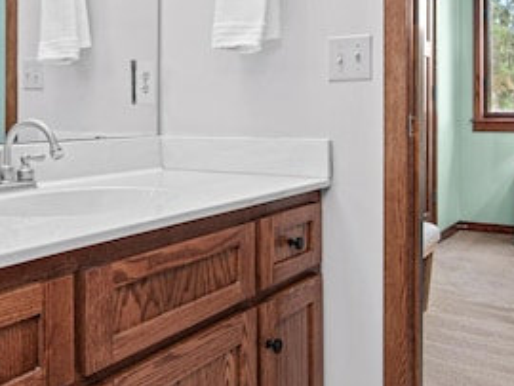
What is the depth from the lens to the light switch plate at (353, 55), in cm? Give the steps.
Opposite edges: (350, 35), (350, 81)
Real span across the view ≈ 11.8 cm
Span in the image = 81 − 35 = 46 px
Focal length ≈ 640 px
Depth = focal length × real span ÷ span in the image = 640 × 11.8 ÷ 46 = 164.2 cm
